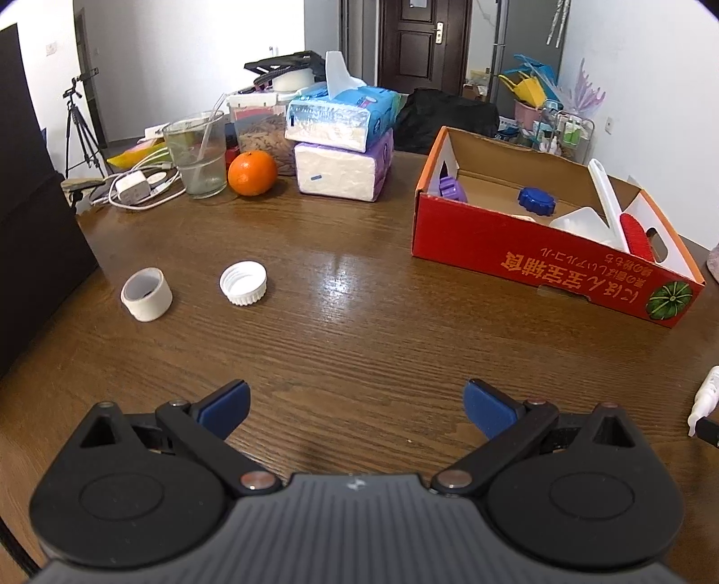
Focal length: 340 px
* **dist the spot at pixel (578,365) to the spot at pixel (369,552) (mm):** 263
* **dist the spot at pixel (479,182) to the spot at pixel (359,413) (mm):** 380
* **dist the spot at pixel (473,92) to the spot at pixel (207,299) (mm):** 4092
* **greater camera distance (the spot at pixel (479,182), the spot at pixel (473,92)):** spot at pixel (473,92)
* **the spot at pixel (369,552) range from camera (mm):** 41
